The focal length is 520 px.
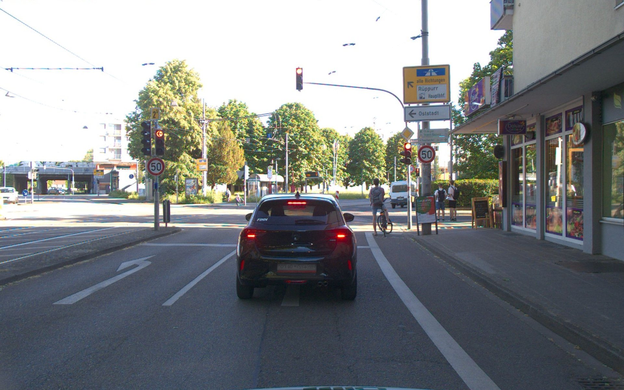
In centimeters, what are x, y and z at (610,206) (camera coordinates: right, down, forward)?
(597, 28, 1066)

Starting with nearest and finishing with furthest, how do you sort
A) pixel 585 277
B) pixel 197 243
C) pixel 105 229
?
pixel 585 277 < pixel 197 243 < pixel 105 229

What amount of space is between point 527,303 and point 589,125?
5427 millimetres

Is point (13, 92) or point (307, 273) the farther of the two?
point (13, 92)

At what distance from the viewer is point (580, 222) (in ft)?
38.3

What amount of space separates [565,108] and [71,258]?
11374 millimetres

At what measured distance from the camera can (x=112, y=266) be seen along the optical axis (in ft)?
33.8

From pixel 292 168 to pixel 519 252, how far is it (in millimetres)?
64856

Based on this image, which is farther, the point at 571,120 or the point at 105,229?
the point at 105,229

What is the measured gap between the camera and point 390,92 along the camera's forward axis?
20705 mm

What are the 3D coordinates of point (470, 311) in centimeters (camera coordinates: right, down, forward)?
(200, 148, 682)

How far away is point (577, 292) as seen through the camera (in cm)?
711

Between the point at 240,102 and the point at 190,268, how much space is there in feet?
227

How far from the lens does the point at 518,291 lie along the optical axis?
291 inches

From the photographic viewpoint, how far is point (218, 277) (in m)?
9.14

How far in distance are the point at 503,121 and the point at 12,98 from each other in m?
32.3

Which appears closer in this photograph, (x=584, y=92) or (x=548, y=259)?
(x=548, y=259)

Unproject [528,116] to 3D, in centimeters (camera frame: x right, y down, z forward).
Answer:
(584, -198, 1450)

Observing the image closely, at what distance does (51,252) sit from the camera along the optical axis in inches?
498

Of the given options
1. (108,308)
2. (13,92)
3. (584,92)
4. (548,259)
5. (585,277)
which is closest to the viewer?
(108,308)

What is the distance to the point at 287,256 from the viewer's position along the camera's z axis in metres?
6.91

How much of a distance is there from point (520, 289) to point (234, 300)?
408 cm

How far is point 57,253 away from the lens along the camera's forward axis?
11.3m
